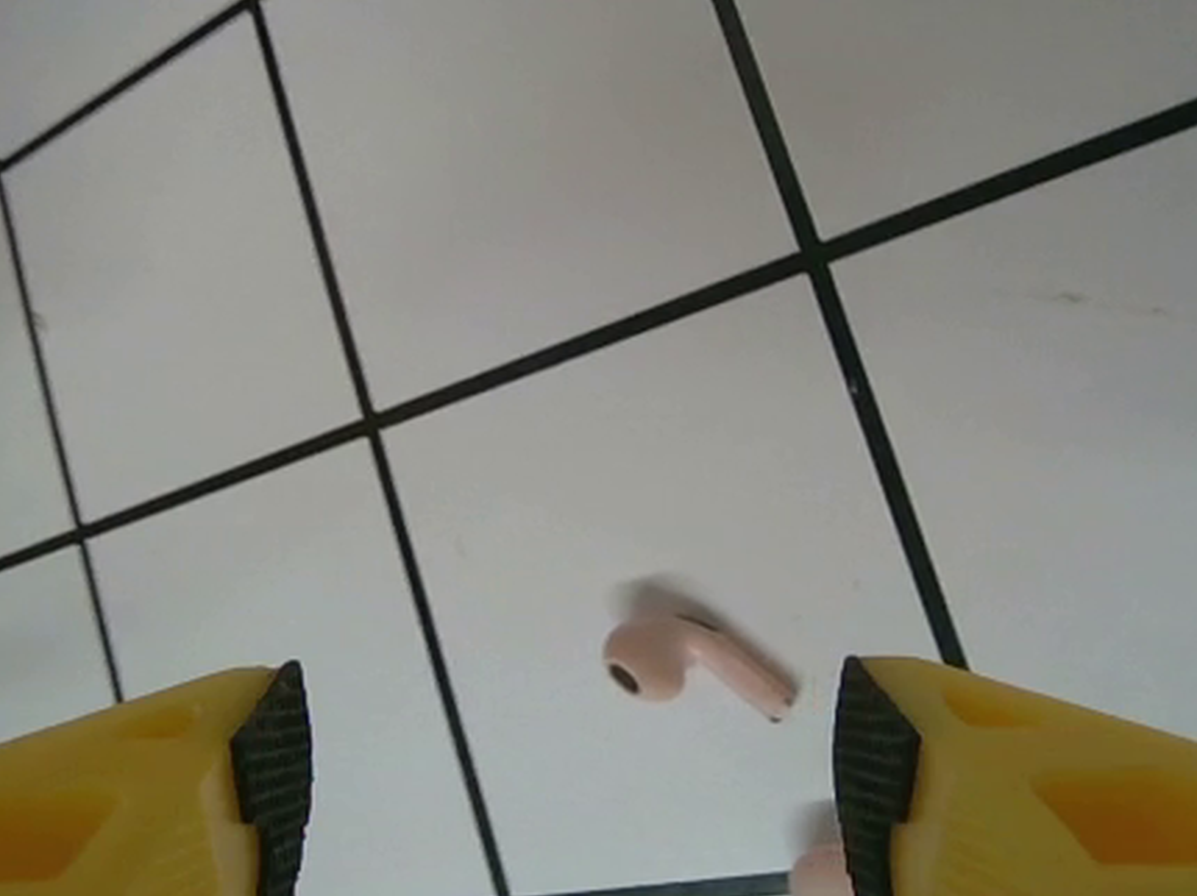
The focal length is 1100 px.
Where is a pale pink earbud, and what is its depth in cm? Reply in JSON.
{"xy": [647, 652], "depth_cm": 18.7}
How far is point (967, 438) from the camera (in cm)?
17.3
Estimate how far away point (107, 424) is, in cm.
27.3
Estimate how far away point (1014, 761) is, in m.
0.070
